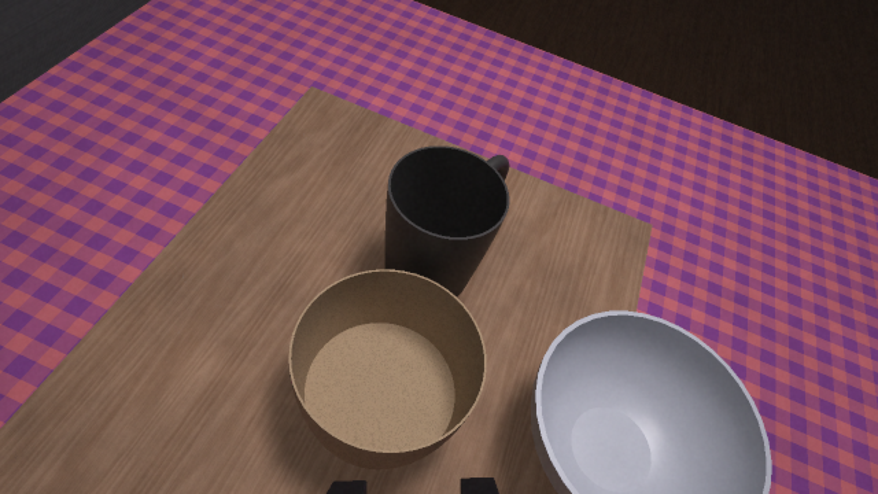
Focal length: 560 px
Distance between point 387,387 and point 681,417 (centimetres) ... 18.9 cm
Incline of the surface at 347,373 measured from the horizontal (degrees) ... 0°
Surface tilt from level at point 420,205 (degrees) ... 85°
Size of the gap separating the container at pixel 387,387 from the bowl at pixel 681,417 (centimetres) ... 2.9 cm
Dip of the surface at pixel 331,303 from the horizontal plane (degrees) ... 86°
